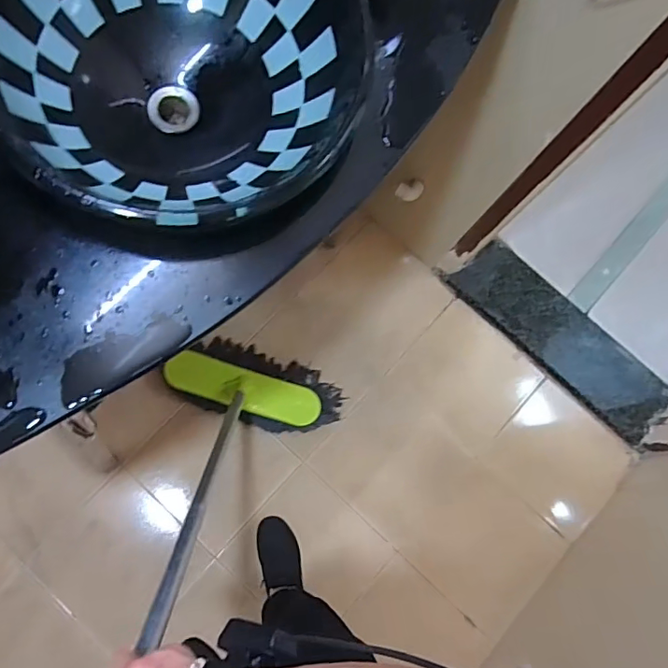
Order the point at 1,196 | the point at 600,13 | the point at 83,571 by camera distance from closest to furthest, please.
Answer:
the point at 1,196, the point at 600,13, the point at 83,571

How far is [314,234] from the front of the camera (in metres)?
0.562

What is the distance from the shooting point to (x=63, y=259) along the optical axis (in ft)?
1.622

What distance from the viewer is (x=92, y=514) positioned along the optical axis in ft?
3.704

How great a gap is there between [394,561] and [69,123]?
40.51 inches

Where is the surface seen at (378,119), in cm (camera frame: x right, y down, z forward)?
(4.0, -22.0, 60.2)

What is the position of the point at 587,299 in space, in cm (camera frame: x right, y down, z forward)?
(64.8, -7.4, 154.5)

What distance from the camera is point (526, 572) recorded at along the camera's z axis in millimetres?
1303

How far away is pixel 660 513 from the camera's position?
124.6 centimetres

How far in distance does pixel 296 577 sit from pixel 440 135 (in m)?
0.961

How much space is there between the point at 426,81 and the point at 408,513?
3.404ft

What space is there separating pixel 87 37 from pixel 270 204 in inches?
12.27

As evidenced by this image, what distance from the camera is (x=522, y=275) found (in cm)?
143.5

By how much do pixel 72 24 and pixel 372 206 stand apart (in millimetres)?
796

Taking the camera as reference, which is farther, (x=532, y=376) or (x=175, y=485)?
(x=532, y=376)

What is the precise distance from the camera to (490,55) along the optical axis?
0.936 metres

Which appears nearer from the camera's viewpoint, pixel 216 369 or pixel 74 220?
pixel 74 220

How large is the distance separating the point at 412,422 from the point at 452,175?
0.582m

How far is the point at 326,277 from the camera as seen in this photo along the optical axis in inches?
54.66

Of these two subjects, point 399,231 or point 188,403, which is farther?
point 399,231

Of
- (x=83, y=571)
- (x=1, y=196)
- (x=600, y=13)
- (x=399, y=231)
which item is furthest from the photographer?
(x=399, y=231)

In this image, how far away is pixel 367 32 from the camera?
58.3 centimetres

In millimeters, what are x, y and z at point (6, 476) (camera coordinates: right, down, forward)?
(-733, 321, 1062)
